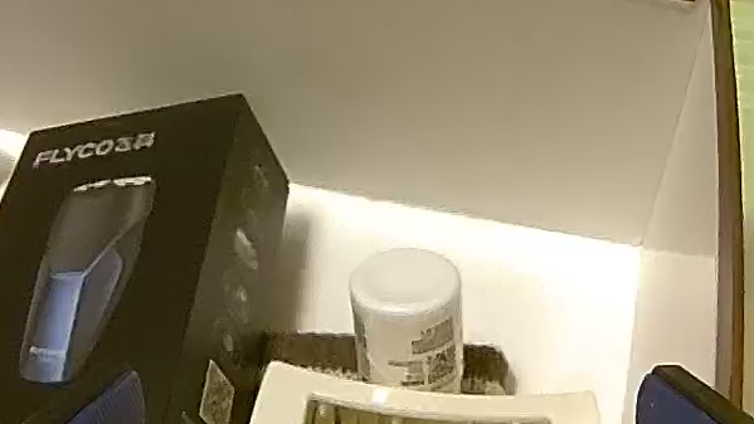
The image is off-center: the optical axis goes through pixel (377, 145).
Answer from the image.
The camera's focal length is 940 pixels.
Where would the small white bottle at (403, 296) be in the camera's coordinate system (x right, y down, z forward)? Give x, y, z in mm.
(4, 34, 213)
